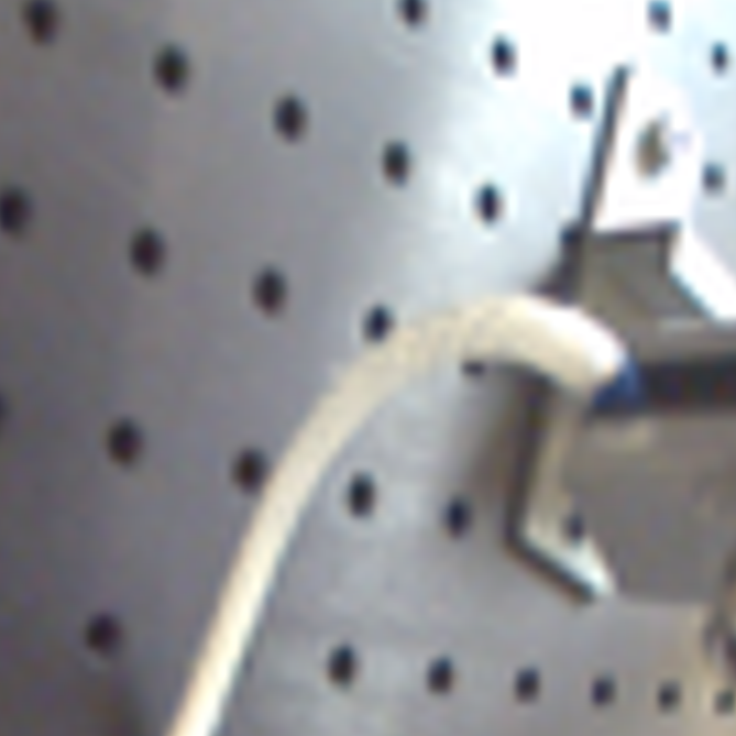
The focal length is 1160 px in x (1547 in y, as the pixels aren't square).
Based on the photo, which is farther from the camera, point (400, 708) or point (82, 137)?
point (400, 708)

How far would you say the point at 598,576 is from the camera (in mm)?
249

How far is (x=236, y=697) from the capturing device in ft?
0.659

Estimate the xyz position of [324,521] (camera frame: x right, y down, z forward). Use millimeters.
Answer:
(-8, 21, 213)

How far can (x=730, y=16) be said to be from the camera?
0.289m

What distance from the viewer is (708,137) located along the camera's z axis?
0.281 metres

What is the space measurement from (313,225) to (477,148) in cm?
4.3

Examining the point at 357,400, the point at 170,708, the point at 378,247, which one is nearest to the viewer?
the point at 357,400

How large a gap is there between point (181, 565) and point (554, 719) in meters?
0.096

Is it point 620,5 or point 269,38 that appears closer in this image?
point 269,38

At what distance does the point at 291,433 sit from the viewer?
0.683ft

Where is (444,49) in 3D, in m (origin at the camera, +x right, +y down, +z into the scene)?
(0.015, -0.049, 0.231)

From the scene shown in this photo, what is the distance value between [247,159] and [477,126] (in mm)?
55

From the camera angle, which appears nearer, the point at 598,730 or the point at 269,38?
the point at 269,38

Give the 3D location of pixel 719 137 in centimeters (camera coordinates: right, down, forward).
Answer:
(9.0, -4.5, 28.5)

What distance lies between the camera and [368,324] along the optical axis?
0.226 meters

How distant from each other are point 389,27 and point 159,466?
0.261 feet

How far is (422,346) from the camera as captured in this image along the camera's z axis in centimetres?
15.4

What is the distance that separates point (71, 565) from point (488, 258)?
100 millimetres

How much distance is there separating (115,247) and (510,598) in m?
0.102

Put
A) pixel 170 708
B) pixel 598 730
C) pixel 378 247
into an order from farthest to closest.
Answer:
pixel 598 730
pixel 378 247
pixel 170 708

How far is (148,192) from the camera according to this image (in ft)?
0.630

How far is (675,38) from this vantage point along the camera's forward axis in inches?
10.81
